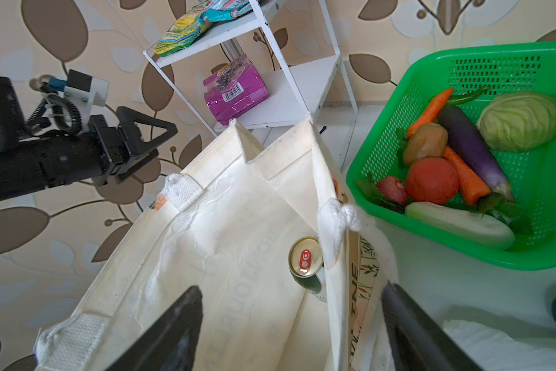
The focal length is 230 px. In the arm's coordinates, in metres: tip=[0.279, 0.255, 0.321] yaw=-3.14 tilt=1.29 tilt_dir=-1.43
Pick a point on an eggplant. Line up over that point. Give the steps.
Eggplant: pixel (466, 141)
Going straight down, the gripper lands at: (334, 332)
Gap right in the picture ≈ 0.207 m
Gap up in the picture ≈ 0.272 m
Picture right, in the arm's axes = (cos(yaw), sin(yaw)) = (cos(-3.14), sin(-3.14)) = (-1.000, -0.002)
Picture up, in the arm's axes = (-sin(yaw), cos(yaw)) = (0.002, -1.000)
Move = gap right · picture right + gap up · picture up = 0.207 · (-1.000, -0.002) + 0.272 · (0.002, -1.000) = (-0.206, -0.272) m
Target = tip + move = (0.279, 0.255) + (-0.206, -0.272) = (0.073, -0.017) m
Length of the move = √((-0.206)² + (-0.272)²) = 0.341 m
Lined up before the move (within 0.02 m)? 0.341 ≥ 0.02, so no
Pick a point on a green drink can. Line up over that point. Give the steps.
Green drink can: pixel (306, 262)
Going straight down, the gripper lands at: (334, 332)
Gap right in the picture ≈ -0.067 m
Gap up in the picture ≈ 0.105 m
Picture right, in the arm's axes = (cos(yaw), sin(yaw)) = (cos(-3.14), sin(-3.14)) = (-1.000, -0.002)
Picture up, in the arm's axes = (-sin(yaw), cos(yaw)) = (0.002, -1.000)
Move = gap right · picture right + gap up · picture up = -0.067 · (-1.000, -0.002) + 0.105 · (0.002, -1.000) = (0.067, -0.105) m
Target = tip + move = (0.279, 0.255) + (0.067, -0.105) = (0.346, 0.150) m
Length of the move = √(0.067² + (-0.105)²) = 0.125 m
Lined up before the move (within 0.02 m)? 0.125 ≥ 0.02, so no
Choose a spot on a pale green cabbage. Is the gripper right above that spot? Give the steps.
Pale green cabbage: pixel (521, 120)
Going straight down, the gripper lands at: (334, 332)
Gap right in the picture ≈ 0.263 m
Gap up in the picture ≈ 0.246 m
Picture right, in the arm's axes = (cos(yaw), sin(yaw)) = (cos(-3.14), sin(-3.14)) = (-1.000, -0.002)
Picture up, in the arm's axes = (-sin(yaw), cos(yaw)) = (0.002, -1.000)
Move = gap right · picture right + gap up · picture up = 0.263 · (-1.000, -0.002) + 0.246 · (0.002, -1.000) = (-0.263, -0.247) m
Target = tip + move = (0.279, 0.255) + (-0.263, -0.247) = (0.016, 0.008) m
Length of the move = √((-0.263)² + (-0.247)²) = 0.361 m
Lined up (within 0.02 m)? 0.361 ≥ 0.02, so no
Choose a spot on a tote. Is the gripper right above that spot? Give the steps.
Tote: pixel (214, 235)
Going straight down, the gripper lands at: (334, 332)
Gap right in the picture ≈ -0.162 m
Gap up in the picture ≈ 0.123 m
Picture right, in the arm's axes = (cos(yaw), sin(yaw)) = (cos(-3.14), sin(-3.14)) = (-1.000, -0.002)
Picture up, in the arm's axes = (-sin(yaw), cos(yaw)) = (0.002, -1.000)
Move = gap right · picture right + gap up · picture up = -0.162 · (-1.000, -0.002) + 0.123 · (0.002, -1.000) = (0.162, -0.123) m
Target = tip + move = (0.279, 0.255) + (0.162, -0.123) = (0.441, 0.132) m
Length of the move = √(0.162² + (-0.123)²) = 0.203 m
Lined up (within 0.02 m)? 0.203 ≥ 0.02, so no
